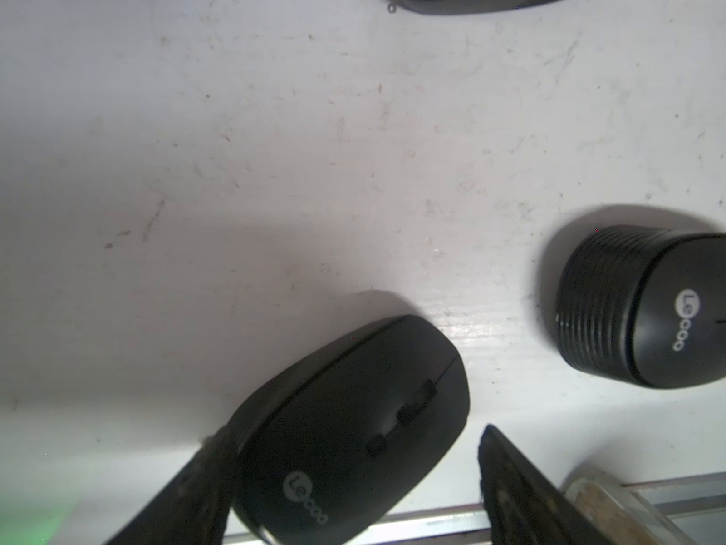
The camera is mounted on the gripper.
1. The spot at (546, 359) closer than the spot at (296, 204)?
No.
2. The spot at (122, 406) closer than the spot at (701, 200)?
Yes.
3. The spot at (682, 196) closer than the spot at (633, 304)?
No.
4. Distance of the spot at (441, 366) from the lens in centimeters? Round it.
11 cm.
